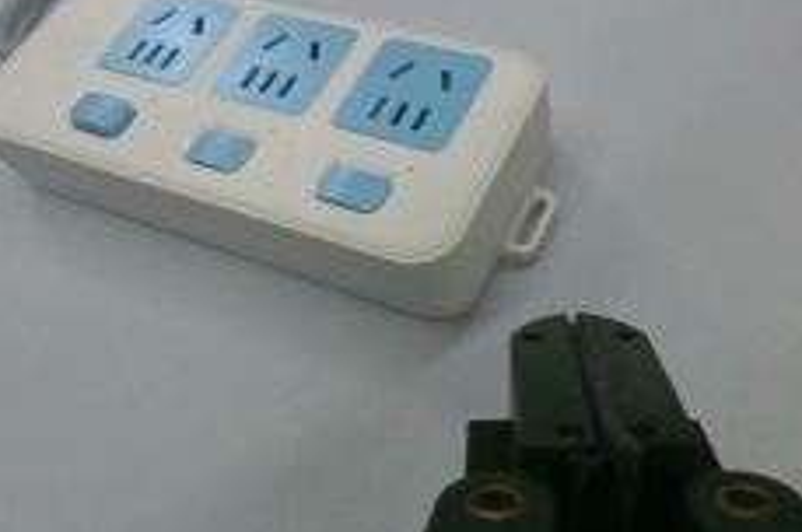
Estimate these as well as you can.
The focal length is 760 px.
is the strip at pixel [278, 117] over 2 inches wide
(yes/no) Yes
